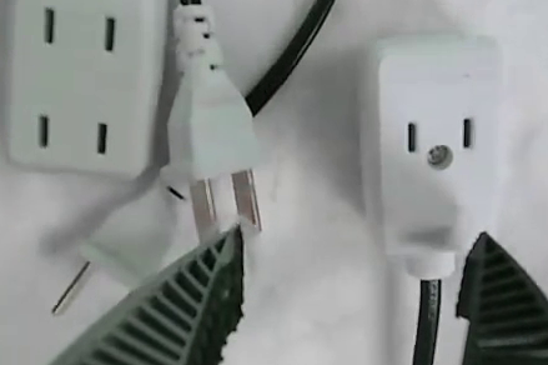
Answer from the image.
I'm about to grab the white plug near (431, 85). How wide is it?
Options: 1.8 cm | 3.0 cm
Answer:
3.0 cm
